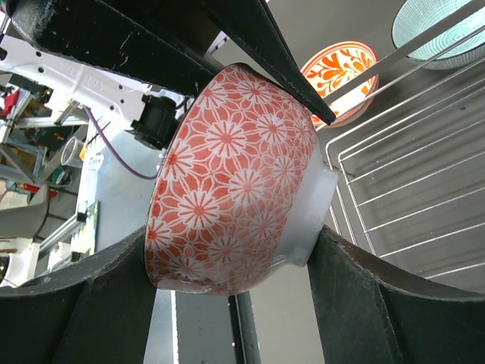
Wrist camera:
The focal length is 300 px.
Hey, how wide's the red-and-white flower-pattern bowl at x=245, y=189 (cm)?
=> 6.5
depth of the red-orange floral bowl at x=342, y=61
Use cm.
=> 39.0
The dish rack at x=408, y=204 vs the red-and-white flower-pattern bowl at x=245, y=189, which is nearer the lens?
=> red-and-white flower-pattern bowl
